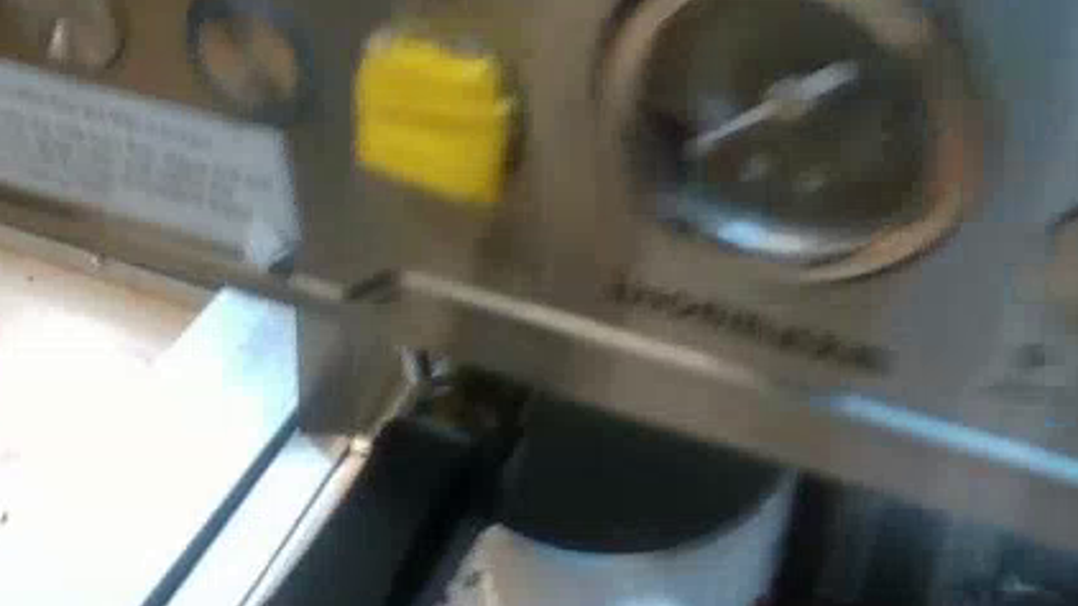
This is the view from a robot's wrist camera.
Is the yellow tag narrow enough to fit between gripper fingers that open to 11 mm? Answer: No.
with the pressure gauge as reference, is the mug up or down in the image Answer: Down.
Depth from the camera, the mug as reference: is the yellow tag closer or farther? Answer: Closer.
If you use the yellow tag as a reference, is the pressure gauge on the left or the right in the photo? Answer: Right.
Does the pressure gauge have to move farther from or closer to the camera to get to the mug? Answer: Farther.
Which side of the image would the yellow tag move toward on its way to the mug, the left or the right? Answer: Right.
